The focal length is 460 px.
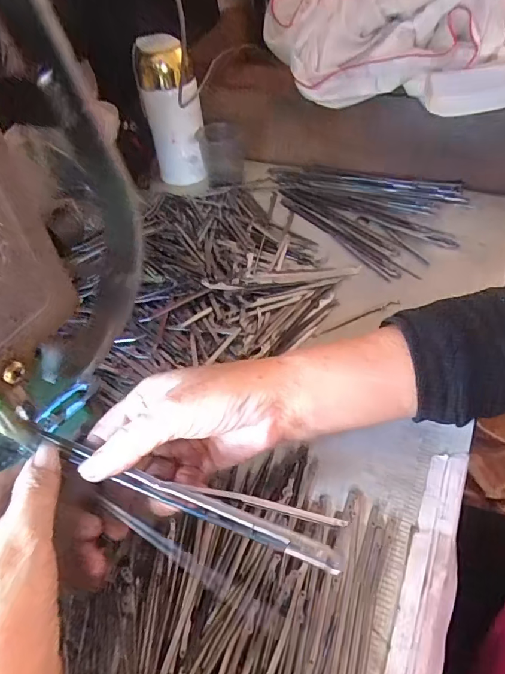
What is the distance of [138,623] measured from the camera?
24.4 centimetres

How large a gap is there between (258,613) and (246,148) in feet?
1.863

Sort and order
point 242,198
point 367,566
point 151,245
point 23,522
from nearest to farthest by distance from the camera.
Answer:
point 23,522, point 367,566, point 151,245, point 242,198

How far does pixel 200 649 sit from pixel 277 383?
0.141 metres

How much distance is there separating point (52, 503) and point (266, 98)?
1.696 feet

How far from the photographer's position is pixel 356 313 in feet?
1.334

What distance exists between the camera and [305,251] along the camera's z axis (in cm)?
47.4

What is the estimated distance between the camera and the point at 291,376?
263 mm

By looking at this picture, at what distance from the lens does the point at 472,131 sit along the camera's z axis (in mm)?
493

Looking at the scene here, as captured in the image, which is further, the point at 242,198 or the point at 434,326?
the point at 242,198

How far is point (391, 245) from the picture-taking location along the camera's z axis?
0.467 meters

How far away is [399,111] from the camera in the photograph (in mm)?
502

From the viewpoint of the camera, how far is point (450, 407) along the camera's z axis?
29.4cm

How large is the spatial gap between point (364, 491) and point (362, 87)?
1.408 feet

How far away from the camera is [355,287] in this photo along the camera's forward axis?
428 millimetres

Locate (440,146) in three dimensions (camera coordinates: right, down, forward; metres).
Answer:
(0.211, -0.214, 0.512)

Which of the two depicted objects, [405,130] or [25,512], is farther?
[405,130]

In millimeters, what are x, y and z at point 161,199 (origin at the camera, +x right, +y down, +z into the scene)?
(-111, -169, 557)

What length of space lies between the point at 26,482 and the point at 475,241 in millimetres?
449

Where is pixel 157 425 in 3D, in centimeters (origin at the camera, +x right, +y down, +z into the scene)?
(-5.0, 4.7, 24.1)

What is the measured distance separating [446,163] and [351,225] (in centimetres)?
13.7

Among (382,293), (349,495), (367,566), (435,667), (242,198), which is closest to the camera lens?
(435,667)

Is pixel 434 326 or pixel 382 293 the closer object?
pixel 434 326
